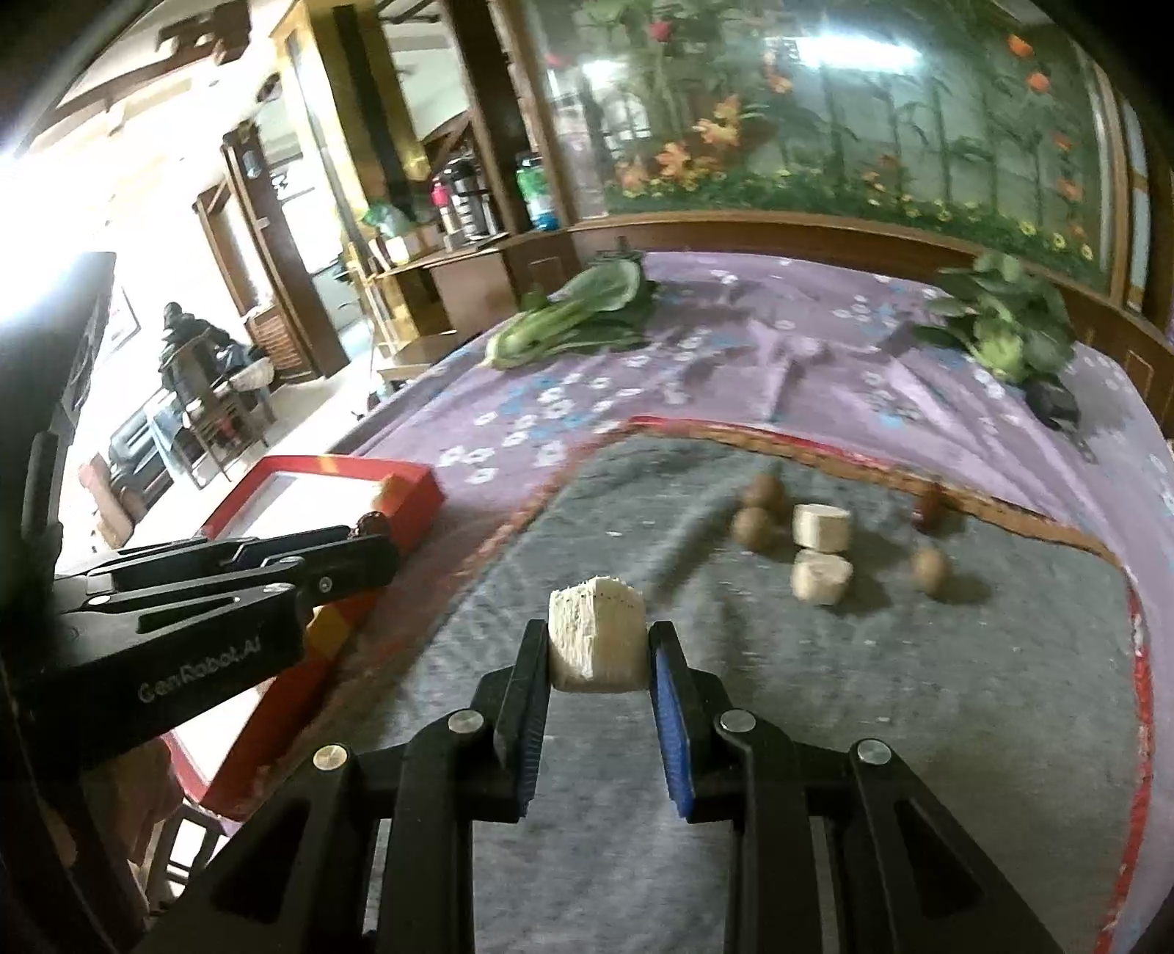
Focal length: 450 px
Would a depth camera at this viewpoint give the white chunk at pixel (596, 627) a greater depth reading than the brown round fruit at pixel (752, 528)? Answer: no
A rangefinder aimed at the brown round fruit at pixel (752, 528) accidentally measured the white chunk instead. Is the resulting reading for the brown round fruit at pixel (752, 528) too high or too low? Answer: too low
